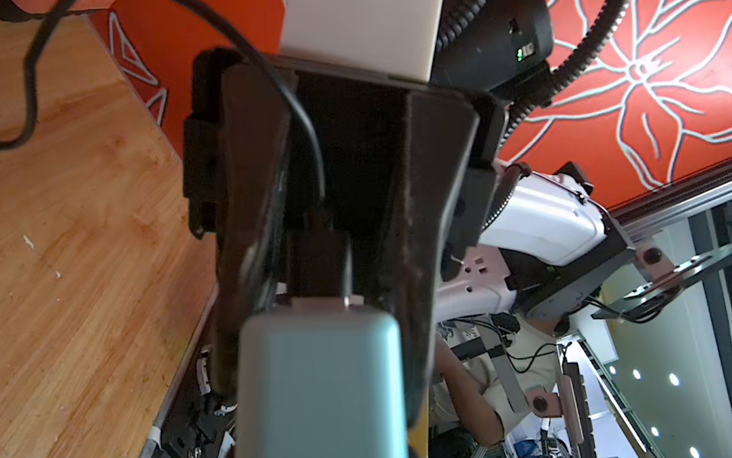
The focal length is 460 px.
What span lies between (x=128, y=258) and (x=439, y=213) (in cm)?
42.0

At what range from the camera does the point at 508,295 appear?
0.47 meters

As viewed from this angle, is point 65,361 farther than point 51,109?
No

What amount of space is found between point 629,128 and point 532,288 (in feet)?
1.30

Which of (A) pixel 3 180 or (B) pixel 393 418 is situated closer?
(B) pixel 393 418

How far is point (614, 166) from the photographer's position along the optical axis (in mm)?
747

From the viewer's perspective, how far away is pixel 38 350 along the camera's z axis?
0.32 m

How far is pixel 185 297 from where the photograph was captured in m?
0.51

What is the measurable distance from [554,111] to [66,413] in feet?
2.27

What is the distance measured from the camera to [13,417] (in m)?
0.28

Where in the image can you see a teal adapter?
(319, 429)

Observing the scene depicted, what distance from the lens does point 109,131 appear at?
1.627ft

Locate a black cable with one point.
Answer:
[28, 126]

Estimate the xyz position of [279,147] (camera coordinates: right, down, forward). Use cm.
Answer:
(-2.3, -2.0, 11.7)

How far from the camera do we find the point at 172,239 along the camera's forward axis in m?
0.54

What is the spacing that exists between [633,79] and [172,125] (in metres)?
0.68

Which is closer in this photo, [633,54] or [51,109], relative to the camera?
[51,109]

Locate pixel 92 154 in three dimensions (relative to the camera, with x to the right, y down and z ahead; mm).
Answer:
(-291, -75, 456)

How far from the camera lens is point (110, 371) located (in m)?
0.38
